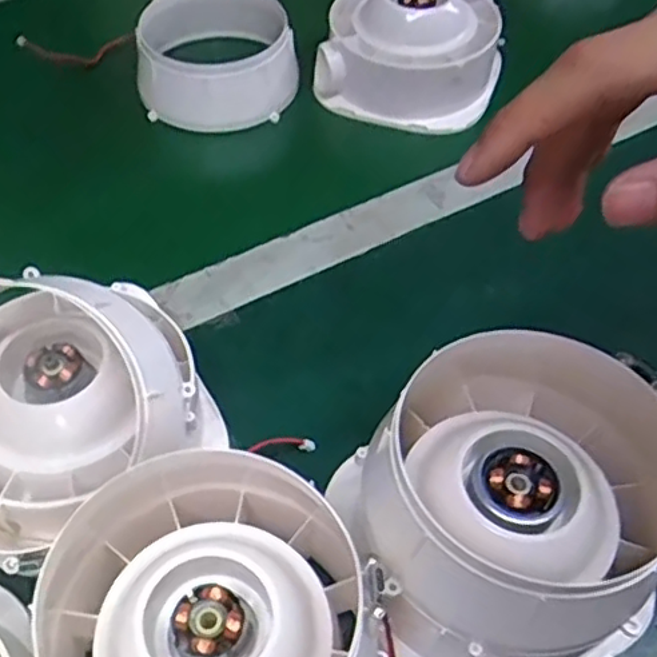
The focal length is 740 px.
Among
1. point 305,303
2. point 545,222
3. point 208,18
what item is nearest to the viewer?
point 545,222

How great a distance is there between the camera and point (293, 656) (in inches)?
11.03

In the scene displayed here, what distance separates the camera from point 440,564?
271 mm

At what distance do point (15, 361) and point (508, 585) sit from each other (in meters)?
0.240

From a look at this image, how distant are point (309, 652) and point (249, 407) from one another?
6.34 inches

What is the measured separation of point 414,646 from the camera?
1.059 ft

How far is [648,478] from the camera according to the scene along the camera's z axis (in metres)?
0.332

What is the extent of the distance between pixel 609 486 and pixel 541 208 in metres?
0.143

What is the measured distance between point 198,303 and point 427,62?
0.250 meters

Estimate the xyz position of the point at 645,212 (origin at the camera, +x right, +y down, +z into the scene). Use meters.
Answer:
(0.087, -0.032, 0.212)

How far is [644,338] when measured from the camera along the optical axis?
1.536 feet

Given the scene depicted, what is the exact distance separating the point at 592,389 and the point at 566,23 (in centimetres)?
55.6

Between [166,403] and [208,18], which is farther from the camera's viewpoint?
[208,18]

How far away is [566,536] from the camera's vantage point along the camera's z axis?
11.62 inches

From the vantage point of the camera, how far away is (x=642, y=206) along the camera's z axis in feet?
0.694

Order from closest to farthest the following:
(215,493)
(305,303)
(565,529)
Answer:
(565,529) < (215,493) < (305,303)

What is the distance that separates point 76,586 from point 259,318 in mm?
196

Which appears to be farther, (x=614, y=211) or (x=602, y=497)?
(x=602, y=497)

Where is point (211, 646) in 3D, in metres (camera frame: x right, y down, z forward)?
(-0.044, 0.119, 0.269)

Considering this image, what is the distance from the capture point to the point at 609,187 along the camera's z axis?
0.214 meters

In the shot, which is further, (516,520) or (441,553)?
(516,520)

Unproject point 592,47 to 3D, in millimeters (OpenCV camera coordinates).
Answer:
(68, -72, 200)

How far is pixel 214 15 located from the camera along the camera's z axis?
0.622 m
